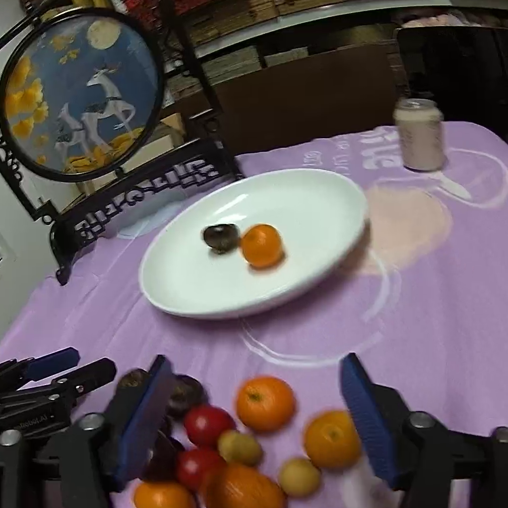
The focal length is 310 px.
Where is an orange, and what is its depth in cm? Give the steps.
Pixel: (266, 402)
Opposite edges: (234, 404), (297, 404)
Apparent size = 297 − 234 = 63 px
Real size ≈ 4.0 cm
Depth = focal length × real size / apparent size = 310 × 4.0 / 63 = 19.7 cm
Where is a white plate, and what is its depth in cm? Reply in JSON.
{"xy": [181, 299], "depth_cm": 31.1}
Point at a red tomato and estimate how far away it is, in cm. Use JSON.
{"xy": [208, 425], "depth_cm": 18.1}
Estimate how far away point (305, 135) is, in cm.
105.4
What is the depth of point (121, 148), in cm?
45.2
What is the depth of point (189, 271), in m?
0.351
